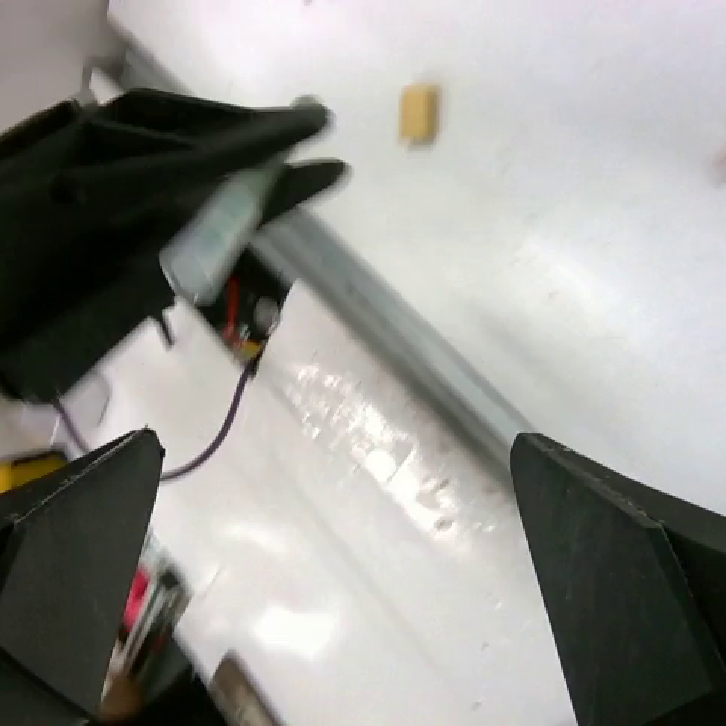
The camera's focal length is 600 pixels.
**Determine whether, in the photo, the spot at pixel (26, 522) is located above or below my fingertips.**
Below.

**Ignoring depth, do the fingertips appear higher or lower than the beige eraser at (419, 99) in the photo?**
Lower.

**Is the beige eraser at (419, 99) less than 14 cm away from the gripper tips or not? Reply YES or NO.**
NO.

